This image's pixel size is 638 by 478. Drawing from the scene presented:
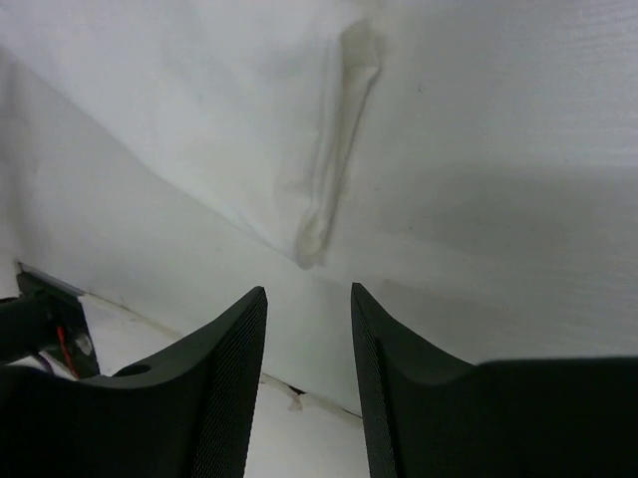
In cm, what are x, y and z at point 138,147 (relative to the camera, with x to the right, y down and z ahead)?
(-12.1, -6.3, 25.8)

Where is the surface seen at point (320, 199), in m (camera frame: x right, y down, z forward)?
(0.000, -0.019, 0.177)

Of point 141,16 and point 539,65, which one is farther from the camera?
point 141,16

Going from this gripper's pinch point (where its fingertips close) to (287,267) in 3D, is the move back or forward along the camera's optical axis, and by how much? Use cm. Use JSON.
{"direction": "forward", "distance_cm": 5.3}

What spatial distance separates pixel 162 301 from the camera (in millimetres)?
290

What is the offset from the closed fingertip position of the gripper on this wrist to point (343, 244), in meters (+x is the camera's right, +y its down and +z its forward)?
(0.015, -0.018, 0.027)

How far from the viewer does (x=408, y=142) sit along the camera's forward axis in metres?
0.146

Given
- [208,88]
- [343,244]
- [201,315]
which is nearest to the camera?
[343,244]

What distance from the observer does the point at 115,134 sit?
27.3 cm

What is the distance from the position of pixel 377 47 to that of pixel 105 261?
29.5 centimetres

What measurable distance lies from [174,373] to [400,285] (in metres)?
0.111

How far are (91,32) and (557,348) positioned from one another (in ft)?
1.046

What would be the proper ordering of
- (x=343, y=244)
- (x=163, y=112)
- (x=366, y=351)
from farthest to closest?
(x=163, y=112)
(x=343, y=244)
(x=366, y=351)

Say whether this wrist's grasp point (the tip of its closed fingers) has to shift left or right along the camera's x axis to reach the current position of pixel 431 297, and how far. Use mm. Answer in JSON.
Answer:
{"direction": "right", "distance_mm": 49}

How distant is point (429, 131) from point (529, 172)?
3.7 cm

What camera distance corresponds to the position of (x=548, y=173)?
0.397 feet

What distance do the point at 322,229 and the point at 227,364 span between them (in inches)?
3.97

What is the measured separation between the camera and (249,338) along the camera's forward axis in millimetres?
112

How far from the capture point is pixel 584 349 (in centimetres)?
12.7

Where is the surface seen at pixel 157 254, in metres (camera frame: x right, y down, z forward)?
(-0.117, 0.009, 0.278)

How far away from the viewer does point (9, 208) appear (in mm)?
468

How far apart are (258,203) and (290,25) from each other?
83 mm

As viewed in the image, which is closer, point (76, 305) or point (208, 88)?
point (208, 88)

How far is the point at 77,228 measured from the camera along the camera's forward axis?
355 millimetres

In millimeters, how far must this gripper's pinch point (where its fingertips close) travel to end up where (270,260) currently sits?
64

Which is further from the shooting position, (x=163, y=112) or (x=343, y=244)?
(x=163, y=112)

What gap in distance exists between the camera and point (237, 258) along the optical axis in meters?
0.224
